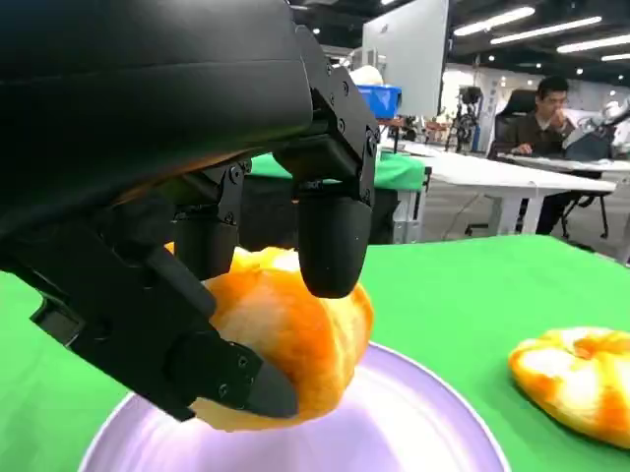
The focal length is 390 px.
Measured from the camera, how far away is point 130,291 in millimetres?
80

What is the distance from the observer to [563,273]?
50.6 centimetres

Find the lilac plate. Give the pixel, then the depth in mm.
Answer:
[413,433], 220 mm

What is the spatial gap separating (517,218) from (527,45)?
16.348 feet

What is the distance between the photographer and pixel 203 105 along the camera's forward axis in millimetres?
67

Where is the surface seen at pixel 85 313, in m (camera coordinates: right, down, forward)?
(-0.045, 0.015, 0.074)

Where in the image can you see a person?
(547, 118)

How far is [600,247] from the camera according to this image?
10.038 feet

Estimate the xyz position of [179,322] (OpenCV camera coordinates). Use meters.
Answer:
(-0.032, 0.019, 0.089)

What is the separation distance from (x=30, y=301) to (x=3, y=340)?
0.066 meters

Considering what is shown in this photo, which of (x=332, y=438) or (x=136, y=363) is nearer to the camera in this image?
(x=136, y=363)

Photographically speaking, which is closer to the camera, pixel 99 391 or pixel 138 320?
pixel 138 320

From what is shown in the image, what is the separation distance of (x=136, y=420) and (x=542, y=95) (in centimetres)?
283.9

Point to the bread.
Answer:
(284,338)

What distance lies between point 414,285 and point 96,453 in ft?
1.126

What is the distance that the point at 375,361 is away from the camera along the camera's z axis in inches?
10.37

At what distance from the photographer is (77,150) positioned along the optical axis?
0.182 feet

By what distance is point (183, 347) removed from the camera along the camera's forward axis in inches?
3.49

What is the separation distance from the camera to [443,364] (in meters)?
0.300

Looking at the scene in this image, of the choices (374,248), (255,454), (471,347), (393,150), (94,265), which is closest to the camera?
(94,265)
